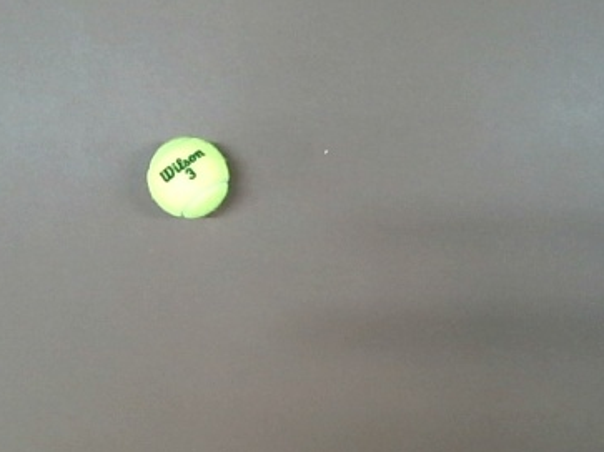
(1) Checking: how far is the spot at pixel (290, 118) from my camera right now?
Solution: 586 millimeters.
(2) What is the depth value of the spot at pixel (133, 419)?
Solution: About 606 millimeters from the camera.
(3) Is the camera more than 900 millimeters away from the spot at pixel (536, 294)?
Solution: No
(4) Tell me the distance from the viewpoint to the spot at pixel (24, 288).
Solution: 590 millimeters from the camera.
(5) Not the pixel distance, the real one: how far is the spot at pixel (568, 63) from the spot at pixel (536, 294)?
Solution: Estimated: 207 millimeters.
